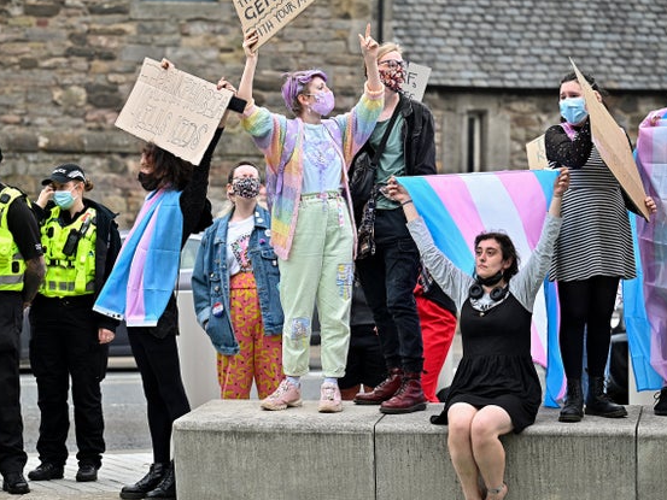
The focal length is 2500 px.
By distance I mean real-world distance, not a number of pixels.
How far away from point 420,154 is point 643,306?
56.0 inches

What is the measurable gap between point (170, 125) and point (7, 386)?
206 centimetres

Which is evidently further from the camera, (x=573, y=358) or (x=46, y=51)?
(x=46, y=51)

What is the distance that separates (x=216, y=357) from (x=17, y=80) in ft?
64.5

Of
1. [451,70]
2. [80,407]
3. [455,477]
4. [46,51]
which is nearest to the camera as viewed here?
[455,477]

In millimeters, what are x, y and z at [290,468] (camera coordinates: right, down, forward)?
(-212, 1066, 12200)

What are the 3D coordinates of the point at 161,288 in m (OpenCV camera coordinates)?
(-0.91, 0.20, 13.12)

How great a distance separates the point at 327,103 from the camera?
503 inches

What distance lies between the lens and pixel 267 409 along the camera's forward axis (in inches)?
503

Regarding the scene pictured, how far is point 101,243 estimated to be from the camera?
48.5ft

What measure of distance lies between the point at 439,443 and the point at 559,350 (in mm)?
1614

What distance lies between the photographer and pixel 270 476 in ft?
40.2

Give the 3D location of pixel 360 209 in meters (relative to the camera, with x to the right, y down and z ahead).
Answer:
(0.14, -0.22, 13.36)

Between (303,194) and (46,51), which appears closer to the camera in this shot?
(303,194)

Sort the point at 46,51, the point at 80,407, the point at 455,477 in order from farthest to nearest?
the point at 46,51 → the point at 80,407 → the point at 455,477

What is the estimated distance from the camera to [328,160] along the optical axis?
12.8m

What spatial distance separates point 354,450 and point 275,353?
2.05 metres

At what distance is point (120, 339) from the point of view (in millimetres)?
26694

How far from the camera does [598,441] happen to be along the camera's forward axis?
38.5ft

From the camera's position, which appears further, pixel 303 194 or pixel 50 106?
pixel 50 106

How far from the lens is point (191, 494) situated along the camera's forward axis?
12336 millimetres

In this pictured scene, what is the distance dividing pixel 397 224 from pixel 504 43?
29.6m

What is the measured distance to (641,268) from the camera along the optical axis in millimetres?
13125
